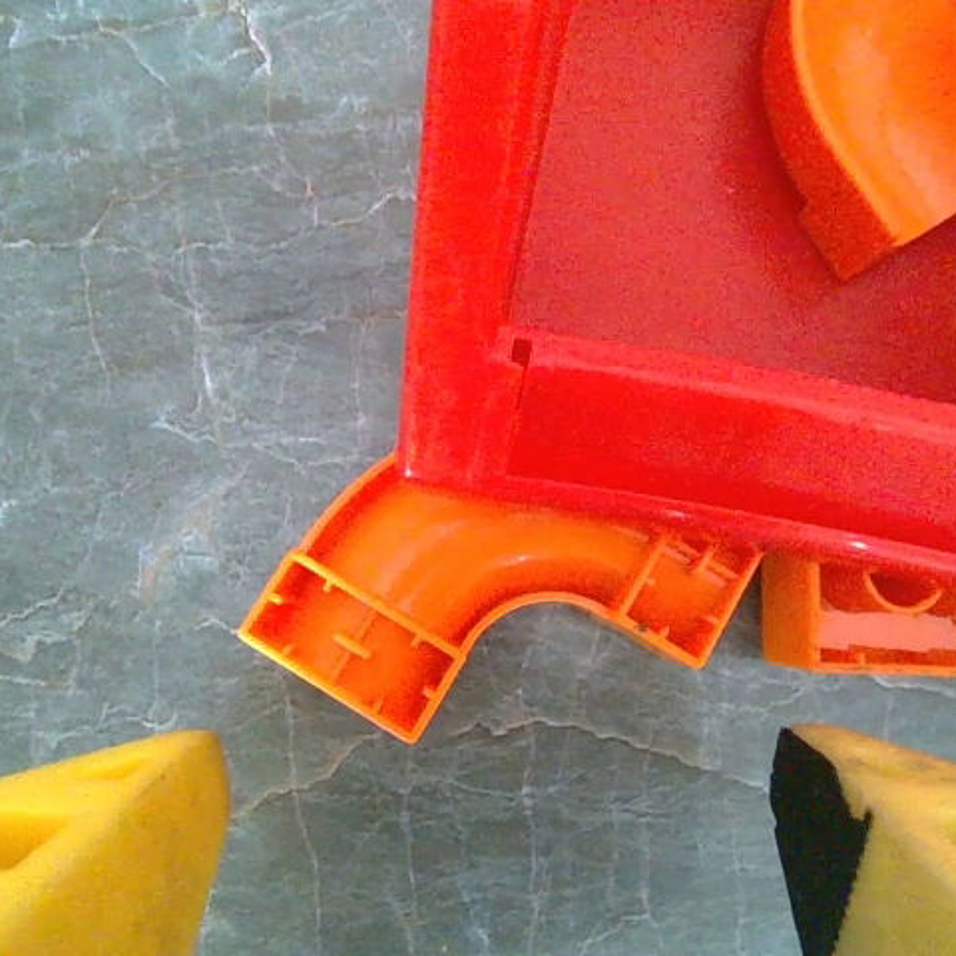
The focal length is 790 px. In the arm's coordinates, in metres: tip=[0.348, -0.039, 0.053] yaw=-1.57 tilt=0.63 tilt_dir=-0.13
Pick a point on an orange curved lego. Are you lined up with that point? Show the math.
Orange curved lego: at (895, 130)
Spot straight below the gripper: (471, 724)
Gap right in the image: about 0.075 m
Gap up in the image: about 0.102 m
Image right, in the arm's axes = (cos(yaw), sin(yaw)) = (cos(-1.57), sin(-1.57)) = (0.001, -1.000)
Image up, in the arm's axes = (-sin(yaw), cos(yaw)) = (1.000, 0.001)
Move = gap right * image right + gap up * image up = 0.075 * (0.001, -1.000) + 0.102 * (1.000, 0.001) = (0.102, -0.075) m
Goal = tip + move = (0.348, -0.039) + (0.102, -0.075) = (0.450, -0.114) m
Distance to move = sqrt(0.102^2 + (-0.075)^2) = 0.127 m
Lined up (within 0.02 m)? 0.127 >= 0.02, so no
